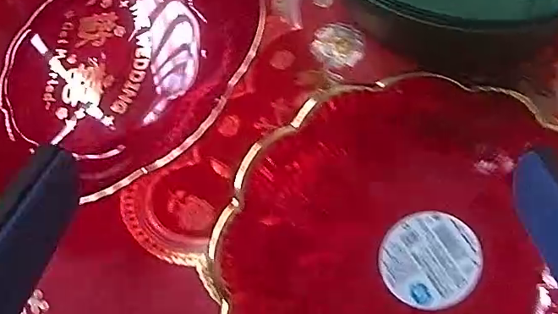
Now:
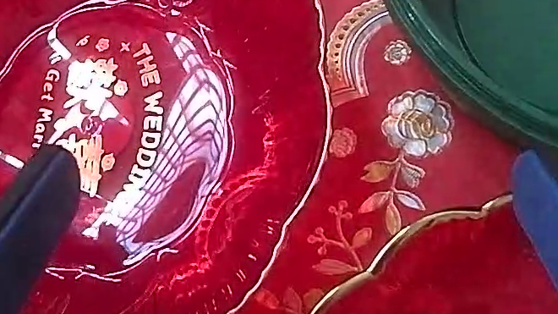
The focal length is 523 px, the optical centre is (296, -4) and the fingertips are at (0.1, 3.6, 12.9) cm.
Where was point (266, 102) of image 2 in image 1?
[225, 29]
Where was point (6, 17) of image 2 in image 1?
out of view
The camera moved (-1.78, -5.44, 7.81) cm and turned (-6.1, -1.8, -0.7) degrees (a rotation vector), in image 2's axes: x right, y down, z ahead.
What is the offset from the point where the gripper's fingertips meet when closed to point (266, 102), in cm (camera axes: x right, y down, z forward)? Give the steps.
Match in image 1: (225, 29)
Lens distortion: small
Corrected for the turn = (225, 29) rotated by (6.1, 1.8, 0.7) degrees = (242, -28)
Parallax in y = -28 - 102 = -130 px
Pixels from centre = -28 - (-4) = -24 px
Depth = (focal length * move down - pixels from centre * move ahead) / parallax = (523 * (-5.44) - (-24) * 7.81) / (-130) = (-2845.12 - (-187.44)) / (-130) = -2657.68 / (-130) = 20.4 cm
Right of the camera = (x - centre x) * depth / focal length = (266 - 296) * 20.4 / 523 = -1.2 cm
Down from the camera = (y - centre y) * depth / focal length = (102 - (-4)) * 20.4 / 523 = 4.1 cm
From the fingertips = (right, down, depth) - fingertips = (-1.2, 4.1, 20.4) - (0.1, 3.6, 12.9) = (-1.3, 0.5, 7.5) cm
Would closing now pinch that exact spot? no
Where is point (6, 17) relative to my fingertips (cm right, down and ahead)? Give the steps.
Match in image 1: out of view, so can't triangulate
Depth by eye ~ 23.1 cm
Right of the camera ~ -14.4 cm
Down from the camera ~ 1.0 cm
From the fingertips = (right, down, depth) - fingertips = (-14.4, 1.0, 23.1) - (0.1, 3.6, 12.9) = (-14.5, -2.6, 10.2) cm
Would closing now pinch that exact spot? no
